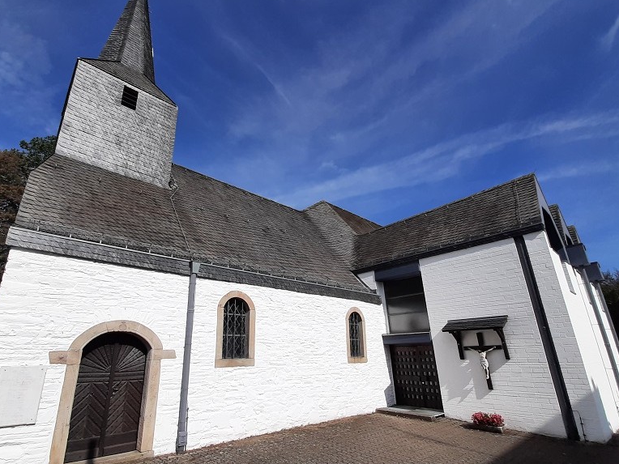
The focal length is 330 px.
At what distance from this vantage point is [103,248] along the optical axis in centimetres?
655

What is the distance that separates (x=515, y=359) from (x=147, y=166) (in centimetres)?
1217

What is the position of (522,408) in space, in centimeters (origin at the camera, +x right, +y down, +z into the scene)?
(546, 458, 926)

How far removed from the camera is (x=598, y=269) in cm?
1420

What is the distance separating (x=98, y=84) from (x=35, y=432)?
378 inches

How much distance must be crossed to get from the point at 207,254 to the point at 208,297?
1160mm

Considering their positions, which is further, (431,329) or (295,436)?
(431,329)

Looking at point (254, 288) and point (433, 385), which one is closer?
point (254, 288)

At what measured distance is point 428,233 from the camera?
1275 cm

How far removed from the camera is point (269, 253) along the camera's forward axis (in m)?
10.9

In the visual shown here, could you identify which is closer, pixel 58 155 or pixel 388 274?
pixel 58 155

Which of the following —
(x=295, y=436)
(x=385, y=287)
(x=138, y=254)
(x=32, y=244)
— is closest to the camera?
(x=32, y=244)

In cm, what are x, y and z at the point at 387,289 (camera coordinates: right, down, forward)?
(300, 226, 1348)

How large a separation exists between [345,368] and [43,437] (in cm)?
790

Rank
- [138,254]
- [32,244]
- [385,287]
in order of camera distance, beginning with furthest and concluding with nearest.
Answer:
[385,287] → [138,254] → [32,244]

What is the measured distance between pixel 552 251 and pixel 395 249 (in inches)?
186

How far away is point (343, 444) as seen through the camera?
7861 millimetres

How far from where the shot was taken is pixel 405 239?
13.4 meters

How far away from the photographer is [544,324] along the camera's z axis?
9.34 meters

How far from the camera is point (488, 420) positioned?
9.34 m

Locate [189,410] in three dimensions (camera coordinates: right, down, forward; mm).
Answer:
(-2569, 3791, 6981)

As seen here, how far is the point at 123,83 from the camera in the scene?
10671mm

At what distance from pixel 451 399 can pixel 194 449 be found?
24.7 feet
